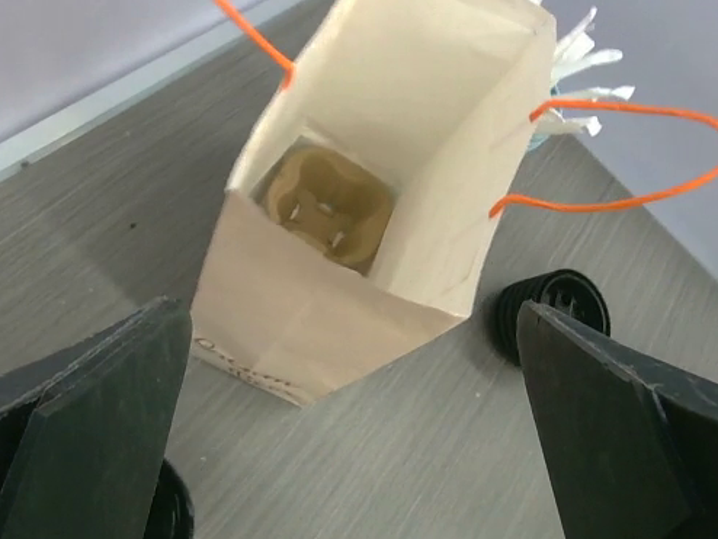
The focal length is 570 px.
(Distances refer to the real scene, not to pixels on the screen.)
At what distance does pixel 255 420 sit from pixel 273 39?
1.281 ft

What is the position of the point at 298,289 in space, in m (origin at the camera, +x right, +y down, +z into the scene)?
(-0.028, 0.009, 0.268)

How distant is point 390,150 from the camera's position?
49.4 centimetres

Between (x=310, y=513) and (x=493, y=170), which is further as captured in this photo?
(x=310, y=513)

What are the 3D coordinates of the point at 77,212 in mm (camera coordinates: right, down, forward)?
(-227, -46, 459)

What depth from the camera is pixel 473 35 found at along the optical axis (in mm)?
361

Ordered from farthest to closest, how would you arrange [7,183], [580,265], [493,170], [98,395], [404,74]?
[580,265] > [7,183] > [404,74] > [493,170] > [98,395]

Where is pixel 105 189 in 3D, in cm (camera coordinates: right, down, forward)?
(-21.1, -6.7, 47.3)

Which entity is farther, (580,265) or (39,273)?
(580,265)

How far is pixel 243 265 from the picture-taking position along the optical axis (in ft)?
0.892

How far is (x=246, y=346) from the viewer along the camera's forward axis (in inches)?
14.64

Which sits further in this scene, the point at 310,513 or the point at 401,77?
the point at 310,513

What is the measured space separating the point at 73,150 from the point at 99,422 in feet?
1.447

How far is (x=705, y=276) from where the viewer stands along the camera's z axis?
724 millimetres

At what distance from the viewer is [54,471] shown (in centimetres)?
8.5

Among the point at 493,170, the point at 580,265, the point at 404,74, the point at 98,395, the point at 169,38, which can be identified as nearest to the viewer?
the point at 98,395

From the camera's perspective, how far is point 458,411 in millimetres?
525

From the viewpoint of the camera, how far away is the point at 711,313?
70.4 centimetres

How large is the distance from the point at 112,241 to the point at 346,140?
0.214m

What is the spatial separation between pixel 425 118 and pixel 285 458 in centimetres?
28.8

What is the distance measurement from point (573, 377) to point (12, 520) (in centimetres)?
9.5

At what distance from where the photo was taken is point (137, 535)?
11.8 cm

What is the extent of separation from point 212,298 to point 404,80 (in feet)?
0.700
